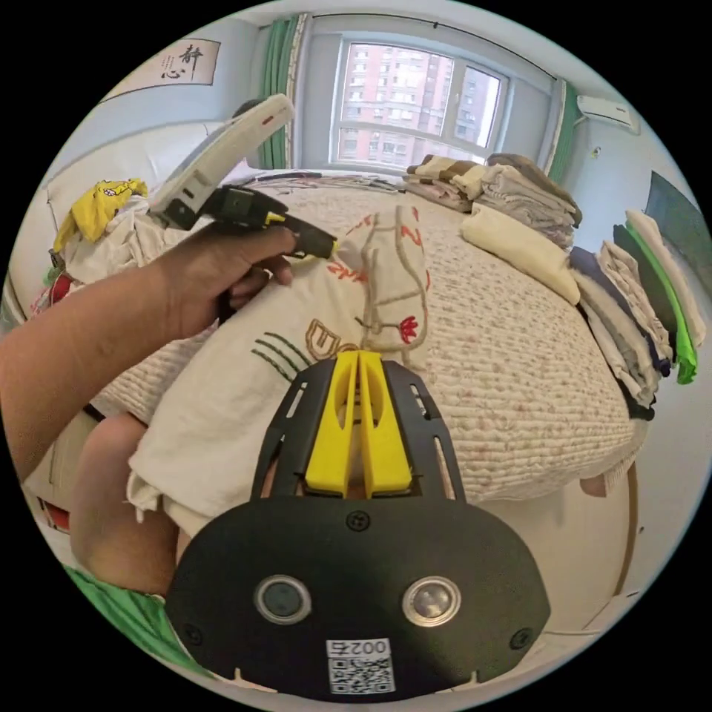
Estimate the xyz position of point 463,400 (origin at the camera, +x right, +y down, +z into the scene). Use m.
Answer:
(0.103, 0.038, 0.186)

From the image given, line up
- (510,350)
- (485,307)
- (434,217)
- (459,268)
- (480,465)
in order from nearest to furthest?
(480,465) → (510,350) → (485,307) → (459,268) → (434,217)

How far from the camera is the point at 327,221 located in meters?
0.46

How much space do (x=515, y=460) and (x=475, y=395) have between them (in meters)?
0.09

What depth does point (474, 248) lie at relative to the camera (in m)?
0.44

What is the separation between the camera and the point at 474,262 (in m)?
0.38

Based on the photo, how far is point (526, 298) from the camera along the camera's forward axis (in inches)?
12.64

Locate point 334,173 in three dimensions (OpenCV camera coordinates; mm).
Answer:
(-157, -1211, 1019)

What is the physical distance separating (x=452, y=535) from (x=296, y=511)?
0.138 feet

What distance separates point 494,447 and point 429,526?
179mm

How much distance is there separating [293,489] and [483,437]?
0.19m

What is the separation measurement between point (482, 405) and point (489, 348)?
0.08 m

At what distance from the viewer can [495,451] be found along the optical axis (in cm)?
17.1

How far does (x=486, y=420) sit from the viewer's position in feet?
0.58

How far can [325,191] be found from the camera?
74.0cm

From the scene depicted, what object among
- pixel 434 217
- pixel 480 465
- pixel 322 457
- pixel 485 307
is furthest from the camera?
pixel 434 217

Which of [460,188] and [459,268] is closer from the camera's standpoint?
[459,268]

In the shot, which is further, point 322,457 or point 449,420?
point 449,420

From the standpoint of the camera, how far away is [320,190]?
0.75 m

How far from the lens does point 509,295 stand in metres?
0.32

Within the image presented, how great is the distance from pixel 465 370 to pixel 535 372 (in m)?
0.12

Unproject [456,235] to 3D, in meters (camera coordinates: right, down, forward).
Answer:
(0.275, -0.354, 0.487)

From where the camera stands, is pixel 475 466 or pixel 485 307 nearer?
pixel 475 466
